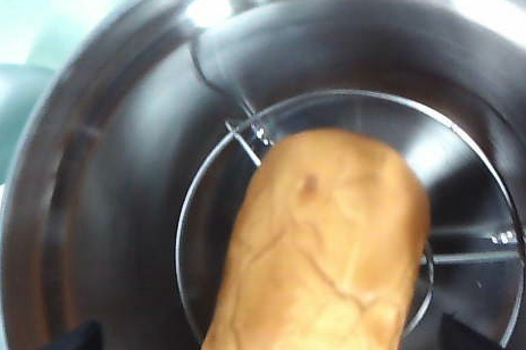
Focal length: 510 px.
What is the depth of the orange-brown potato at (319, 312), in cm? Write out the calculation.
Actual size ≈ 4.3 cm
Edge pixels: (220, 286), (403, 335)
Size in pixels = sqrt((403 - 220)^2 + (335 - 286)^2) = 189 px
Depth = focal length * actual size / size in pixels = 510 * 4.3 / 189 = 11.6 cm
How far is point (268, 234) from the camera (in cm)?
11.4
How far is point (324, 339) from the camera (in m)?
0.11
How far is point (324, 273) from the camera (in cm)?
11.0
